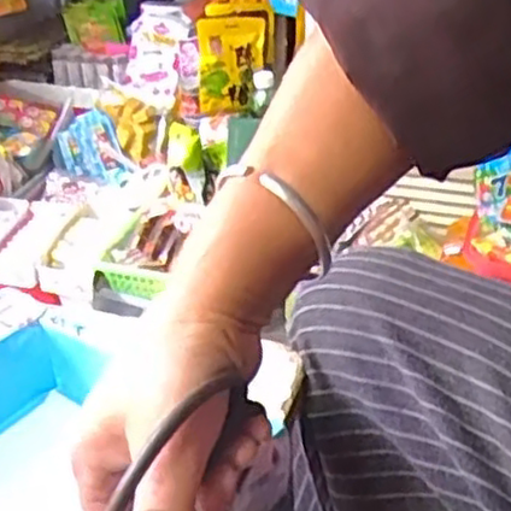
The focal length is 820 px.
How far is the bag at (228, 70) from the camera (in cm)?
133.4
